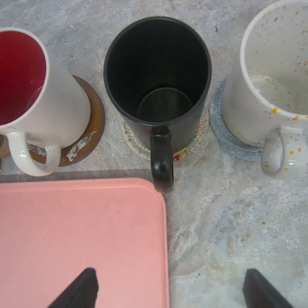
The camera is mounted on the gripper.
The gripper's remaining advance to be level with the wooden round near (x=94, y=117) is 18.5 centimeters.
The TCP must translate sideways to align with the black cup near (x=156, y=73), by 1.9 centimeters left.
Of the red-inside cup near (x=24, y=89) and the speckled cup near (x=297, y=68), the one the claw is nearest to is the speckled cup.
